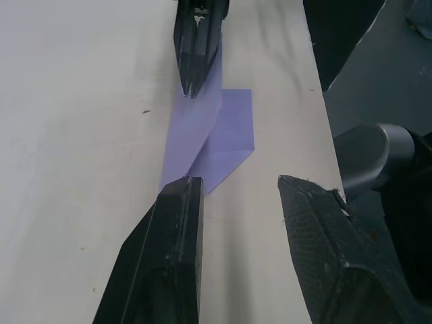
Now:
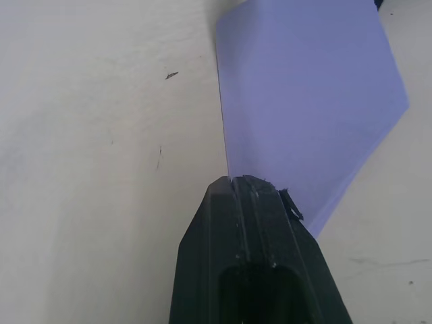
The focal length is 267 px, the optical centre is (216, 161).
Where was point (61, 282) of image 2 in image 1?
[75, 226]
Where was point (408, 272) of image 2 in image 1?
[237, 241]
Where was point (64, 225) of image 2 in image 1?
[79, 197]
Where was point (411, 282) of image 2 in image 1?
[236, 245]
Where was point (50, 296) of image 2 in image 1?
[68, 232]
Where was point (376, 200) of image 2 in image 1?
[233, 208]
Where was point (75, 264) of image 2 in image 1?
[83, 218]
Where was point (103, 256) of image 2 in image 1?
[98, 216]
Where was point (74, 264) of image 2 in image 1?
[82, 218]
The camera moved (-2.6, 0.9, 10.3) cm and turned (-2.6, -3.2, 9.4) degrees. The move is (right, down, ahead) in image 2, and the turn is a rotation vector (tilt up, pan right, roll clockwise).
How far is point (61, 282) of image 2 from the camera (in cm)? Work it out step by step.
Same point in image 1: (75, 226)
Lens distortion: small
With the camera's turn undone = (75, 226) rotated by (2.6, 3.2, -9.4) degrees = (106, 232)
Parallax in y = 232 - 282 = -50 px
Pixels from centre = 232 - 161 = 71 px
Depth = (focal length × move down - pixels from centre × move ahead) / parallax = (267 × 0.9 - 71 × 10.3) / (-50) = (240.3 - 731.3) / (-50) = -491 / (-50) = 9.8 cm
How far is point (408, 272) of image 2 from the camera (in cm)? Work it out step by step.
Same point in image 1: (237, 241)
Lens distortion: small
With the camera's turn undone = (237, 241) rotated by (2.6, 3.2, -9.4) degrees = (263, 223)
Parallax in x = 263 - 408 = -145 px
Pixels from centre = 263 - 216 = 47 px
Depth = (focal length × move right - pixels from centre × move ahead) / parallax = (267 × (-2.6) - 47 × 10.3) / (-145) = (-694.2 - 484.1) / (-145) = -1178.3 / (-145) = 8.1 cm
